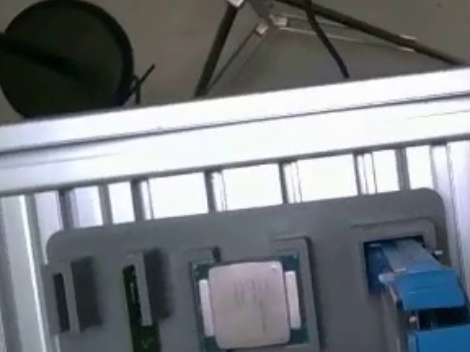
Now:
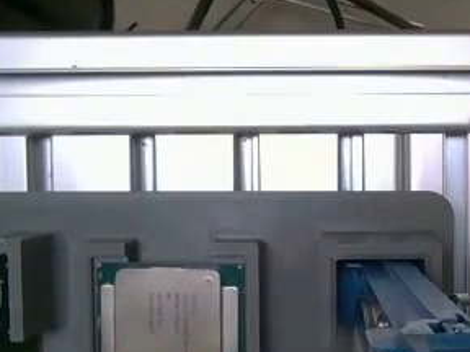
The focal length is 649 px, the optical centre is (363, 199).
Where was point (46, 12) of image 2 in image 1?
[75, 65]
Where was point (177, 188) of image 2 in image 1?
[241, 206]
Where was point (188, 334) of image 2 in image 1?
[264, 308]
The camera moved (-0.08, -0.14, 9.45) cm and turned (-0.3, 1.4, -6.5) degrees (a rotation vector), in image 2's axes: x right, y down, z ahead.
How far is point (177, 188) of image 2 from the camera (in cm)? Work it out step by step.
Same point in image 1: (241, 206)
Lens distortion: small
Corrected for the turn = (241, 206) rotated by (0.3, -1.4, 6.5) degrees = (225, 188)
Disparity in x = 225 - 177 = 48 px
Pixels from centre = 225 - 363 = -138 px
Depth = (focal length * move right - pixels from centre * move ahead) / disparity = (649 * (-0.08) - (-138) * 9.45) / 48 = (-51.92 - (-1304.1)) / 48 = 1252.18 / 48 = 26.1 cm
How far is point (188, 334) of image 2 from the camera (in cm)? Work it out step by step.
Same point in image 1: (264, 308)
Lens distortion: small
Corrected for the turn = (264, 308) rotated by (0.3, -1.4, 6.5) degrees = (236, 292)
Disparity in x = 236 - 188 = 48 px
Pixels from centre = 236 - 363 = -127 px
Depth = (focal length * move right - pixels from centre * move ahead) / disparity = (649 * (-0.08) - (-127) * 9.45) / 48 = (-51.92 - (-1200.15)) / 48 = 1148.23 / 48 = 23.9 cm
